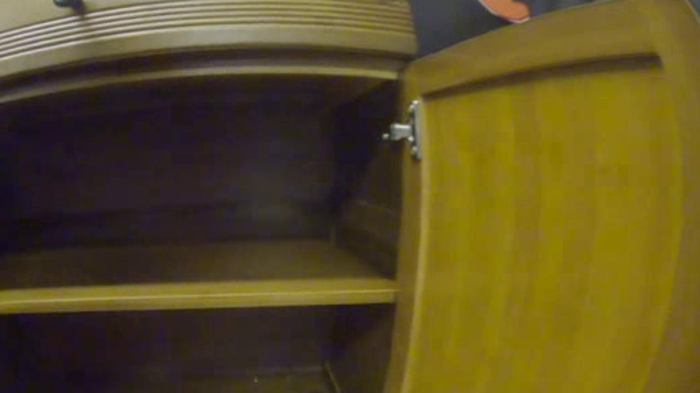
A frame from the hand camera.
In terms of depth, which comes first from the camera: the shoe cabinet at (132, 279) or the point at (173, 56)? the point at (173, 56)
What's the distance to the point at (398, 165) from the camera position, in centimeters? 39.1 cm
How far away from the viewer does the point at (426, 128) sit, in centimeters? 33.7 cm
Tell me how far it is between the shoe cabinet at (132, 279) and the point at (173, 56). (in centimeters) 23.7 cm
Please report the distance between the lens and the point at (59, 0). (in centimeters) 25.8 cm
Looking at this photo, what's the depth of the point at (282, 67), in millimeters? 325 mm
